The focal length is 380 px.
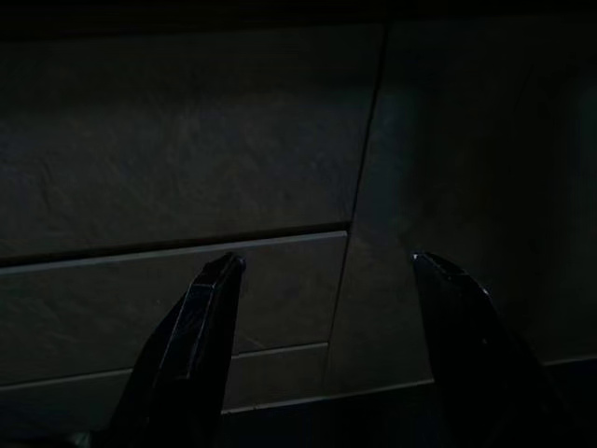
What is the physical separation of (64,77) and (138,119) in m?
0.042

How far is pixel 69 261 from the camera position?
12.47 inches

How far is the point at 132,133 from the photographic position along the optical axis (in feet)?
0.777

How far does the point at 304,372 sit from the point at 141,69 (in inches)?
19.13

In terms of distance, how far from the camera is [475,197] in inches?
13.27

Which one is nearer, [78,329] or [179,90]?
[179,90]

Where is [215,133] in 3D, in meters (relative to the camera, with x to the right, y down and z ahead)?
(-0.056, -0.056, 0.246)

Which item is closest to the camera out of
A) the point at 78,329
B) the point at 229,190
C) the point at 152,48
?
the point at 152,48

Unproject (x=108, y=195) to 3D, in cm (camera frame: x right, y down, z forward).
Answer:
(-13.9, -1.7, 27.1)

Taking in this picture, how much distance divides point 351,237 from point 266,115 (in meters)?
0.152

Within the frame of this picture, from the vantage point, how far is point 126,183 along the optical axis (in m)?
0.266

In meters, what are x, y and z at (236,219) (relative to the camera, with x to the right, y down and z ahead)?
(-0.053, 0.000, 0.309)

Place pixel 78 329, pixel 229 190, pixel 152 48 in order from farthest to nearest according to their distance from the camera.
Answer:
1. pixel 78 329
2. pixel 229 190
3. pixel 152 48

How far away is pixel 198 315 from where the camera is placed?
3.05 inches

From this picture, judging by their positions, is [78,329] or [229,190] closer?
[229,190]

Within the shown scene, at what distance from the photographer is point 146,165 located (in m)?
0.257

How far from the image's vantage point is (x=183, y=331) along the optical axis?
7.4 centimetres

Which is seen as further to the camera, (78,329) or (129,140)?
(78,329)

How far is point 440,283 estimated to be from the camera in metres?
0.091

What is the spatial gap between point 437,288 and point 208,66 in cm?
18.0

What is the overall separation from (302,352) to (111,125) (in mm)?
384

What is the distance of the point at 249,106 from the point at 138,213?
124 mm

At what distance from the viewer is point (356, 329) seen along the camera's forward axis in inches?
19.09
